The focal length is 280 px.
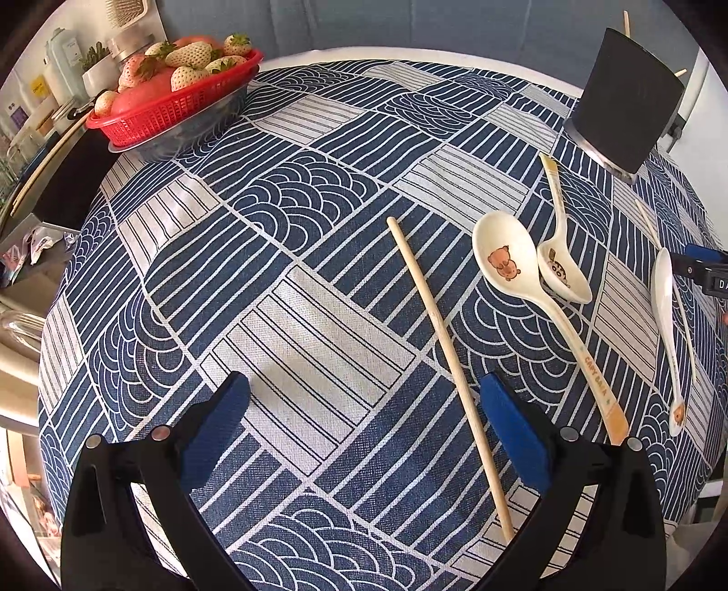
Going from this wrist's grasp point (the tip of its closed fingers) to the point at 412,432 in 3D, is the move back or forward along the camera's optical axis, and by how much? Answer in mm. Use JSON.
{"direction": "back", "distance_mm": 26}

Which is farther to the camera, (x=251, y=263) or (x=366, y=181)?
(x=366, y=181)

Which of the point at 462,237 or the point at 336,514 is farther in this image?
the point at 462,237

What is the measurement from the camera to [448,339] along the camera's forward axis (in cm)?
12.2

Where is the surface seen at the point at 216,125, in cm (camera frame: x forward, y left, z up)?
(18.7, 12.8, 14.9)

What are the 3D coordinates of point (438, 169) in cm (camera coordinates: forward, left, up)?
(17.1, -5.1, 8.5)

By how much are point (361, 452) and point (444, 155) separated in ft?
0.63

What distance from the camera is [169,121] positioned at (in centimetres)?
14.1

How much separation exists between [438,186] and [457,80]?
0.757 ft

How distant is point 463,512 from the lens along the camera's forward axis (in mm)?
87

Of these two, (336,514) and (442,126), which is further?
(442,126)

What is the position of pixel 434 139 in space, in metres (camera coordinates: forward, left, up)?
(0.188, -0.055, 0.121)

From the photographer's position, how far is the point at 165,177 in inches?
7.02

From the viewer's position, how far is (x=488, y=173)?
6.74 inches

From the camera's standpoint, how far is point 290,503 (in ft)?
0.30

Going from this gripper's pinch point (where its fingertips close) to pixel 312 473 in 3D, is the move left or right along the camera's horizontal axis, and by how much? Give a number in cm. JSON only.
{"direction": "left", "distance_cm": 2.0}

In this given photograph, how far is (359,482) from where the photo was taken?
9.6cm

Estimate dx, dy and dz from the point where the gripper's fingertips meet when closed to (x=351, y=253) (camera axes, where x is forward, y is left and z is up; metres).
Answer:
(0.011, 0.006, 0.056)

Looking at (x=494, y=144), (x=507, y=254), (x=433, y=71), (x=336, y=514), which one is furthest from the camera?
(x=433, y=71)

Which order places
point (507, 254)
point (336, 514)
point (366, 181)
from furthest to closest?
point (366, 181) > point (507, 254) > point (336, 514)

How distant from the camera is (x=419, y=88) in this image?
23.7 centimetres

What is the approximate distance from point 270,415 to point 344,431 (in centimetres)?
3.3

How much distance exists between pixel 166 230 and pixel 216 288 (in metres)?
0.07

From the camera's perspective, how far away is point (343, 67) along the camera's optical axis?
265 millimetres

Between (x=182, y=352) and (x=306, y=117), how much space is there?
20.7 cm

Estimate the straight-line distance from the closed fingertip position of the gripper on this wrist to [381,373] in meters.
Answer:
0.02

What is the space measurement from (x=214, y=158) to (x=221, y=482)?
0.721ft
